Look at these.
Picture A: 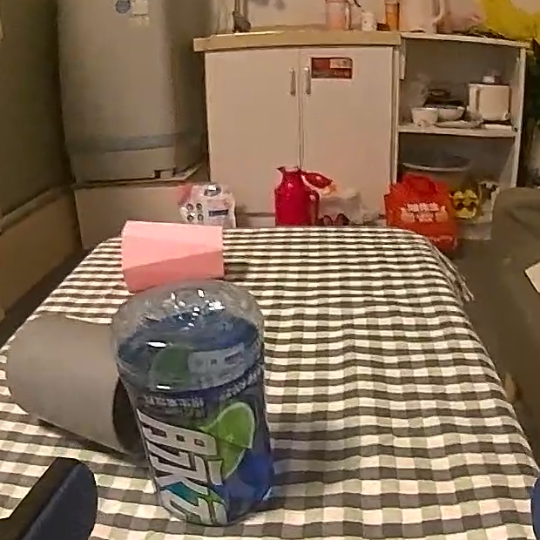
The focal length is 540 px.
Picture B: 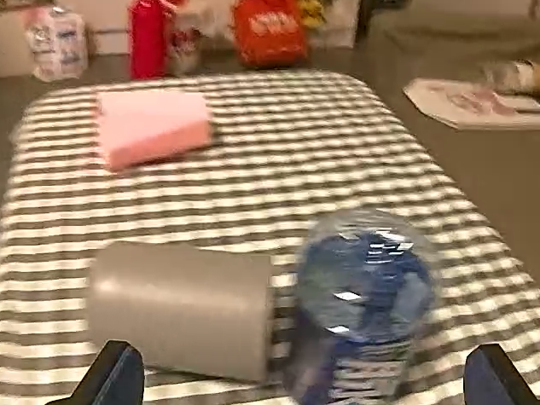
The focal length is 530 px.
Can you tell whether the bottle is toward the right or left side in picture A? left
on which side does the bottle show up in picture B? right
